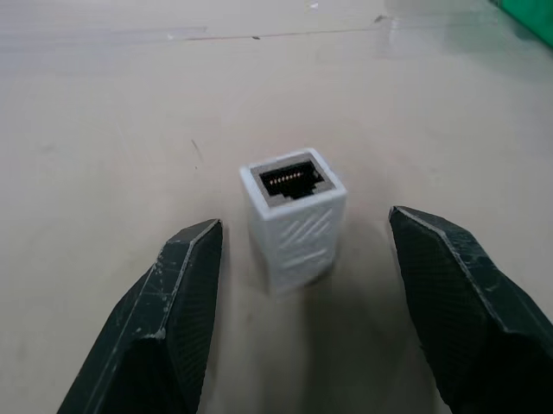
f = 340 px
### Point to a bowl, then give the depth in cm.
can't see any bowl

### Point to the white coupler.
(x=293, y=223)

